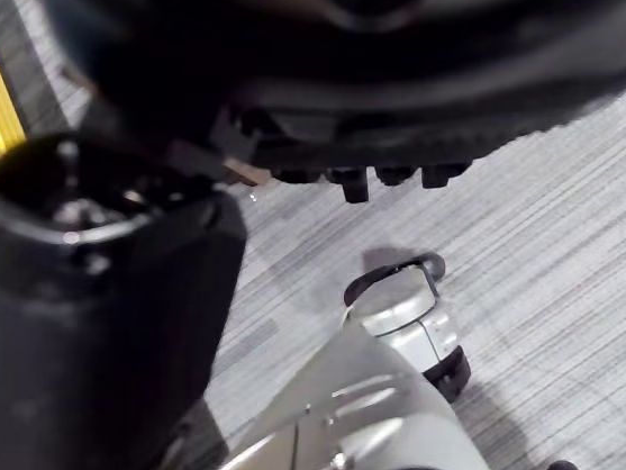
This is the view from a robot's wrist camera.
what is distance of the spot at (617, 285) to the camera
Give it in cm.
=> 52.9 cm
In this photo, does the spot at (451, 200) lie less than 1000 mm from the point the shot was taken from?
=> yep
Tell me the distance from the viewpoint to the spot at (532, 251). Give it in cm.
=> 56.4 cm
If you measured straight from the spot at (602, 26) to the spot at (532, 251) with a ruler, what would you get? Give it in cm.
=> 60.6 cm
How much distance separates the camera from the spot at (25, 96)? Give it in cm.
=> 87.5 cm
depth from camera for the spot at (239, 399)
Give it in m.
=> 0.692 m
